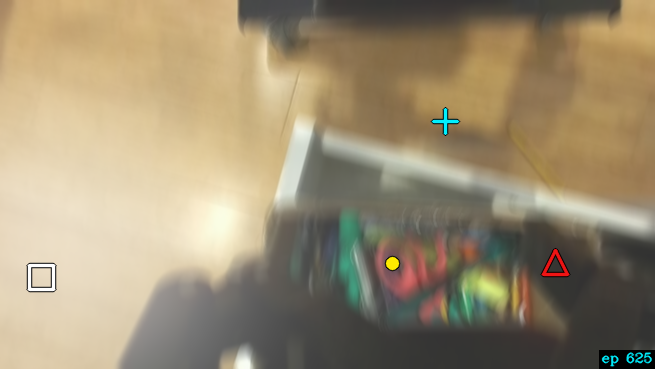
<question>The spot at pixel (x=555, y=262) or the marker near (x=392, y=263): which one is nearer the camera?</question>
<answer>the spot at pixel (x=555, y=262)</answer>
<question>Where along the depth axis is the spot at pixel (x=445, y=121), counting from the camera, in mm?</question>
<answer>about 794 millimetres</answer>
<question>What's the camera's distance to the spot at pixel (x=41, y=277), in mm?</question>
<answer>about 878 millimetres</answer>
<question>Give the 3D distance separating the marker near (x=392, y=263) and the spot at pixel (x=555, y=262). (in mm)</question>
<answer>about 166 millimetres</answer>
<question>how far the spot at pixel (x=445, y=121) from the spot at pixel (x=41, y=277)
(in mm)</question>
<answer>about 896 millimetres</answer>
